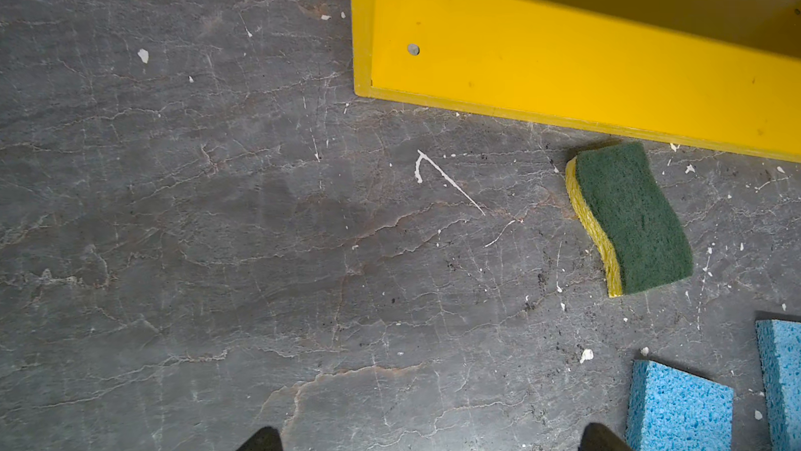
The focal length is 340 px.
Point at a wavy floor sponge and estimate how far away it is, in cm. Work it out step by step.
Pixel: (623, 209)
Edge pixels: (588, 233), (667, 201)
Size in the image = sqrt((667 - 588)^2 + (233 - 201)^2) = 85 px
Actual size: about 6.7 cm
Distance = focal length * actual size / size in the image = 340 * 6.7 / 85 = 26.8 cm
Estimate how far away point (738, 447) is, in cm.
27.1
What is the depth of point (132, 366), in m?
0.203
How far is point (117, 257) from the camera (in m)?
0.213
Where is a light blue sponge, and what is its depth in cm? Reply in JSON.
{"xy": [680, 407], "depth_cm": 25.0}
